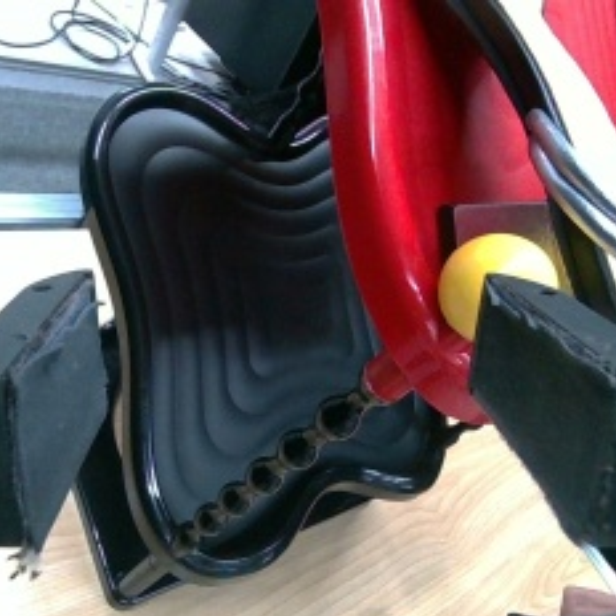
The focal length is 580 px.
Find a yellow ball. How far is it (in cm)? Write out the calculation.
Position in the image: (497, 253)
Edges: (442, 308), (538, 246)
Size in pixels = sqrt((538 - 442)^2 + (308 - 246)^2) = 114 px
Actual size ≈ 3.1 cm
Distance = focal length * actual size / size in pixels = 580 * 3.1 / 114 = 15.8 cm
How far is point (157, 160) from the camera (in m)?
0.36
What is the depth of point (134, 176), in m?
0.34
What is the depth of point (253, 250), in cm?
39.0
